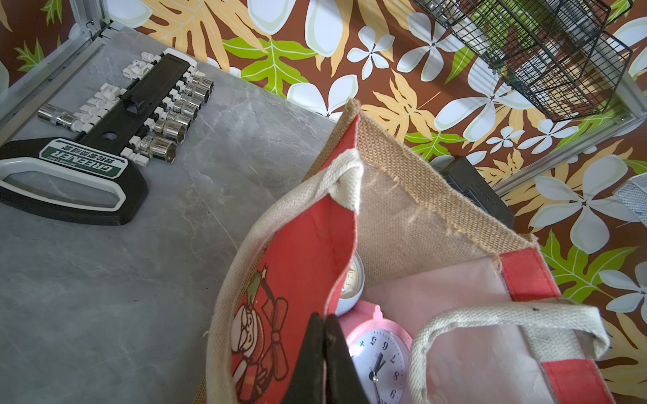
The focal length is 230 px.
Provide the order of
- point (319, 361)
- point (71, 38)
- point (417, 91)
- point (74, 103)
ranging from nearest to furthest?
point (319, 361)
point (74, 103)
point (71, 38)
point (417, 91)

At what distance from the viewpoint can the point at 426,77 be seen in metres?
0.530

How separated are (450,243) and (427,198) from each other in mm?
54

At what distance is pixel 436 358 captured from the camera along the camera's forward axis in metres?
0.220

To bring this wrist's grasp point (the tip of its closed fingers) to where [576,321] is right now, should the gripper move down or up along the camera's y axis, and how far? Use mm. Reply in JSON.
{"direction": "down", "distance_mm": 28}

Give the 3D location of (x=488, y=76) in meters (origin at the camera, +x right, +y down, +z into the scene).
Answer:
(0.392, -0.273, 0.532)

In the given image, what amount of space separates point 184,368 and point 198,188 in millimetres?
201

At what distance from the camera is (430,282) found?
0.770 ft

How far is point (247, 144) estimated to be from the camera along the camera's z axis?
40.4cm

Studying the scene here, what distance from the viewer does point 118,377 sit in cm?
20.4

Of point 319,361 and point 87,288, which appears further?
point 87,288

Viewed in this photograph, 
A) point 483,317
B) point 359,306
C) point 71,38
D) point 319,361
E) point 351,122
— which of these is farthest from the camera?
point 71,38

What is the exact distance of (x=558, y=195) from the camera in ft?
2.380

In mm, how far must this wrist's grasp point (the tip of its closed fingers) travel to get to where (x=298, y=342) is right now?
12

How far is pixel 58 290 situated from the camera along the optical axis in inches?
8.31

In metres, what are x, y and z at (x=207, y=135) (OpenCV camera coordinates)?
(-0.189, -0.100, 0.373)

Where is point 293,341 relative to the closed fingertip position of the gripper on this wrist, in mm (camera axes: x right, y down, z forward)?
(-13, 8, 4)

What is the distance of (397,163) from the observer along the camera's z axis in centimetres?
16.2

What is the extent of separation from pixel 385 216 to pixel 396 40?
423 mm

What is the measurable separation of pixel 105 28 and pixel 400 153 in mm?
566

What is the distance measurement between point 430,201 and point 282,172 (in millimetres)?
288

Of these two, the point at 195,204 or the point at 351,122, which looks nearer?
the point at 351,122

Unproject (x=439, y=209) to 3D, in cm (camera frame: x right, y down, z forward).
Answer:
(9.0, 0.7, 17.5)

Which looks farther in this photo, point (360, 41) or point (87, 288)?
point (360, 41)

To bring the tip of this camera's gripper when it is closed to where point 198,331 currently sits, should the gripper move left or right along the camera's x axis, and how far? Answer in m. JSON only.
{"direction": "left", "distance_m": 0.135}

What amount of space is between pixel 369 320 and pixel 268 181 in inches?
10.09

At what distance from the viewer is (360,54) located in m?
0.485
